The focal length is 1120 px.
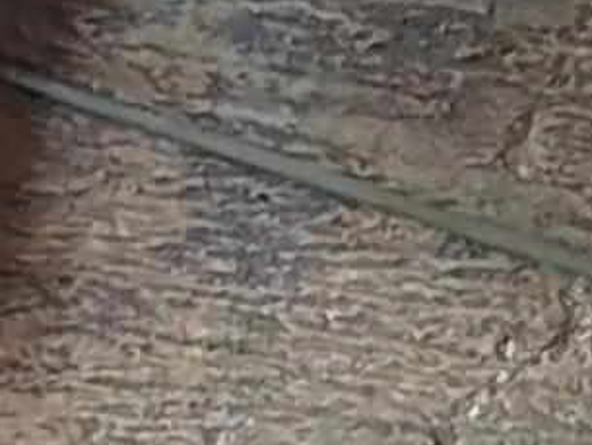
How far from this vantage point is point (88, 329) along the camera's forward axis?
1.967 feet

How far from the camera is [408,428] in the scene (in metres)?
0.569

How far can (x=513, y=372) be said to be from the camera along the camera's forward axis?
0.574 m

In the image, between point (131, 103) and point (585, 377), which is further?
point (131, 103)

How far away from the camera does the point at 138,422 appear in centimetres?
58.2

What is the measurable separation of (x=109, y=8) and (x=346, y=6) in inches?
5.34

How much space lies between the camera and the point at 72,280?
23.97 inches

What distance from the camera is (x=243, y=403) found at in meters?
0.580

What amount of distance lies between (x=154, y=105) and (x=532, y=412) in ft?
0.871

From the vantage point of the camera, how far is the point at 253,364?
0.586m

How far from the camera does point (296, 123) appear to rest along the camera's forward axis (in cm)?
62.5

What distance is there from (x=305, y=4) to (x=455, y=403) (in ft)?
0.793

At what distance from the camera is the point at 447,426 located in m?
0.568

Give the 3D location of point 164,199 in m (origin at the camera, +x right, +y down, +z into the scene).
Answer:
(-0.072, -0.013, 0.619)

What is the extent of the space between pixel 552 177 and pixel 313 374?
168 mm

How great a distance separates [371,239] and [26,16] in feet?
0.775

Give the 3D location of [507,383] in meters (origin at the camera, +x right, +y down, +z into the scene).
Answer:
(0.109, 0.083, 0.572)

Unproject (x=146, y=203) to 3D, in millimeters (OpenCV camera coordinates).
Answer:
(-81, -10, 619)

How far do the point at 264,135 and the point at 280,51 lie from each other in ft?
0.168

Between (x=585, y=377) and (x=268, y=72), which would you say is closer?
(x=585, y=377)

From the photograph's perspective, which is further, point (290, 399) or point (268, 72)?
point (268, 72)
